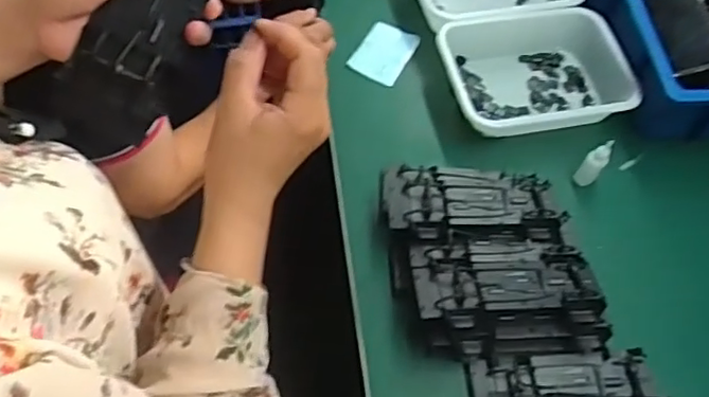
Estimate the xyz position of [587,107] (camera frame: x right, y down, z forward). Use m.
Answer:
(0.319, -0.125, 0.885)

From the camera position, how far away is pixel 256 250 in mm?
441

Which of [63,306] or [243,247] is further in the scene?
[243,247]

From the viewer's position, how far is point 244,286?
42.5 centimetres

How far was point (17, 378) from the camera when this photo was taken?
273 millimetres

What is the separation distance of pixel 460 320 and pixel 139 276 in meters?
0.349

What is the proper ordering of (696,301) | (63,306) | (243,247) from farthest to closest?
(696,301) → (243,247) → (63,306)

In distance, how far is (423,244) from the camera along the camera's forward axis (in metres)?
0.736

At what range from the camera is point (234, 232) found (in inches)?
16.89

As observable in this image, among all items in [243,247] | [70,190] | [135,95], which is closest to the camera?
[70,190]

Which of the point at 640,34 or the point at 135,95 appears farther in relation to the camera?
the point at 640,34

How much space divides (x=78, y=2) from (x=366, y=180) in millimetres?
425

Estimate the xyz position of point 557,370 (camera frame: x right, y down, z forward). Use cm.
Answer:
(21.9, 18.4, 70.0)

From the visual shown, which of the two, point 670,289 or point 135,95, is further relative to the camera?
point 670,289

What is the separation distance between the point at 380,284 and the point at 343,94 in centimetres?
28.4

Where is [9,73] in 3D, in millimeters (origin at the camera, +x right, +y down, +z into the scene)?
(-259, -94, 494)

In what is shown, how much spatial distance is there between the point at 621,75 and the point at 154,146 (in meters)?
0.605

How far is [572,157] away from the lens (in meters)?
0.860

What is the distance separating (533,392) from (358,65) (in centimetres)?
48.8

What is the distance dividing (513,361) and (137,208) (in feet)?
1.457

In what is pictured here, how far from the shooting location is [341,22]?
0.956 meters

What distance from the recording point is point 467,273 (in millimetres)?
696

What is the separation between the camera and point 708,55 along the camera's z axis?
80.5 cm
